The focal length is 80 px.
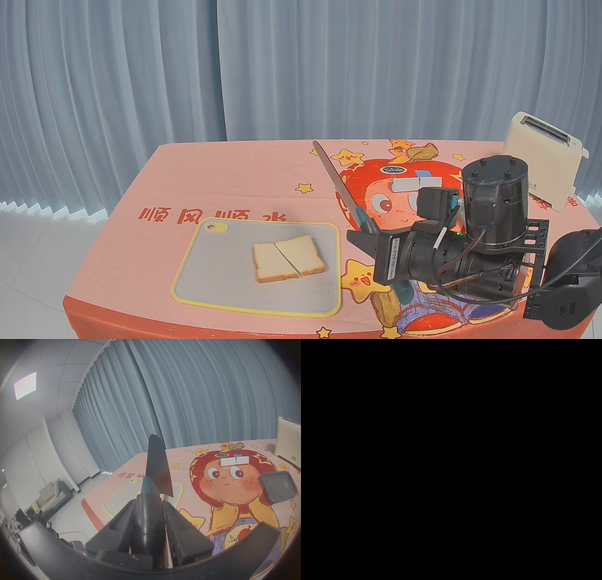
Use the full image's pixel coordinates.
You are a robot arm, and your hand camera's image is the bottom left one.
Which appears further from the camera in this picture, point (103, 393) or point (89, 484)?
point (89, 484)

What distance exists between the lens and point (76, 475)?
2.350m

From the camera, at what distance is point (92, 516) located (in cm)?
23.0

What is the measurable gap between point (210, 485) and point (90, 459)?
3.456 m

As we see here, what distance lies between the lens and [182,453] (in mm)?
455

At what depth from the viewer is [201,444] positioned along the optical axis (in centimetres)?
89.5

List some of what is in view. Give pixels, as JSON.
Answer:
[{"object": "small dark plate", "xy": [278, 486]}]

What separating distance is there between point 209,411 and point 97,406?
1.999 metres

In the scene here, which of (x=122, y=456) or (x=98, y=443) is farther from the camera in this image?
(x=98, y=443)

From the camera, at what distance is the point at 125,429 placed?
137.8 centimetres

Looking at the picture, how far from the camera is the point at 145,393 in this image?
879 millimetres

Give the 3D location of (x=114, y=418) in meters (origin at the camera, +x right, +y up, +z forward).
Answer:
(-0.672, 0.764, 1.341)

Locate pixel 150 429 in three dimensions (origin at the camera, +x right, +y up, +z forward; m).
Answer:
(-0.004, 0.422, 1.115)

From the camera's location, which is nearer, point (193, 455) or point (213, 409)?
point (193, 455)

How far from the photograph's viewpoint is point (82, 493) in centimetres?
196.4

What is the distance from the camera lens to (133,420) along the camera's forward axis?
1198 mm

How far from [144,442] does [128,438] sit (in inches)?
14.15

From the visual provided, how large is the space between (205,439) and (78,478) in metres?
3.844
